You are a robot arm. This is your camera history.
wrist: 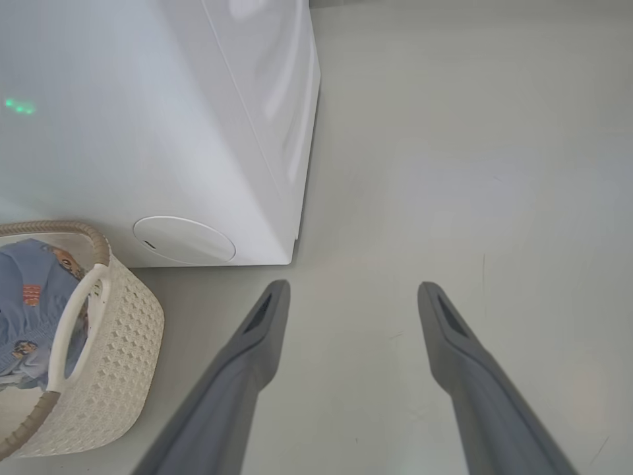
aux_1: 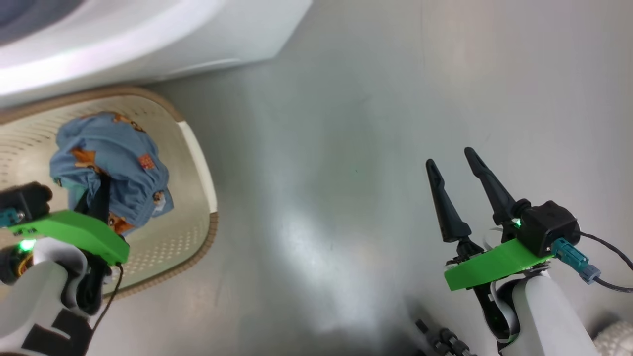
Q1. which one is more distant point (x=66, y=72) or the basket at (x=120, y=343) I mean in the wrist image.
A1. the basket at (x=120, y=343)

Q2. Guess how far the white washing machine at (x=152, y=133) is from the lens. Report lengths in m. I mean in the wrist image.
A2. ~0.234 m

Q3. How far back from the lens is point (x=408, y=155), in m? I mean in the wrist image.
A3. ~0.474 m

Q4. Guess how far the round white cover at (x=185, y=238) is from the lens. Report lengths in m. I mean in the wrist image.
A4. ~0.361 m

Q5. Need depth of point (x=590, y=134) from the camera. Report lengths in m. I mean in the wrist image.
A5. ~0.427 m

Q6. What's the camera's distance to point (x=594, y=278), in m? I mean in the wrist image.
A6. ~0.327 m

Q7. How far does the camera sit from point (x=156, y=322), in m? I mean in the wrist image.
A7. ~0.379 m

